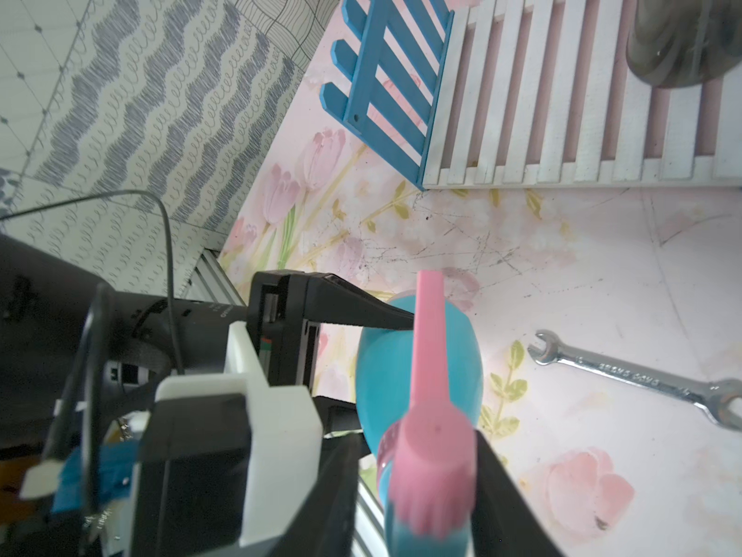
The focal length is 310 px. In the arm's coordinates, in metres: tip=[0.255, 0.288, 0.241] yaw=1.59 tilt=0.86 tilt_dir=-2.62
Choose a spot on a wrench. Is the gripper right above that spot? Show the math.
Wrench: at (711, 395)
Going straight down, the gripper lands at: (533, 393)
Offset right in the image ≈ 0.122 m
Offset up in the image ≈ 0.005 m
Image right, in the arm's axes = (cos(yaw), sin(yaw)) = (cos(1.59), sin(1.59)) = (-0.019, 1.000)
Image up, in the arm's axes = (-sin(yaw), cos(yaw)) = (-1.000, -0.019)
Move = offset right × image right + offset up × image up = 0.122 × (-0.019, 1.000) + 0.005 × (-1.000, -0.019) = (-0.007, 0.122) m
New position = tip + move = (0.255, 0.288) + (-0.007, 0.122) = (0.248, 0.410) m
Length of the move = √((-0.007)² + 0.122²) = 0.122 m
Lined up (within 0.02 m)? 0.122 ≥ 0.02, so no
